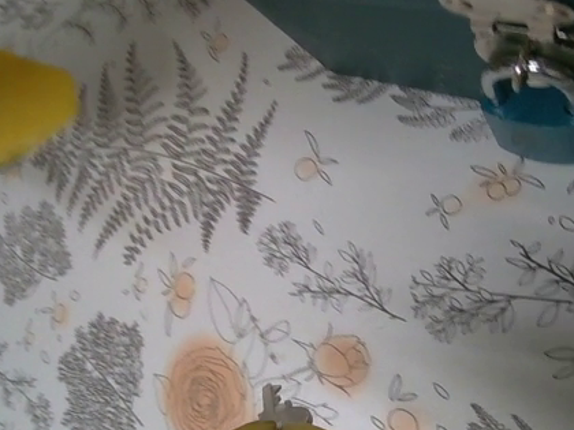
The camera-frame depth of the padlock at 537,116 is 4.8in.
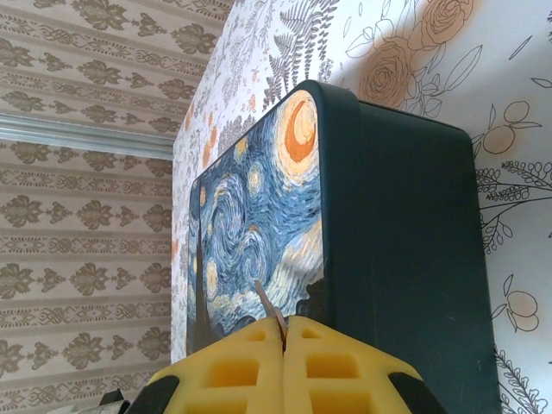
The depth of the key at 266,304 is 4.6in.
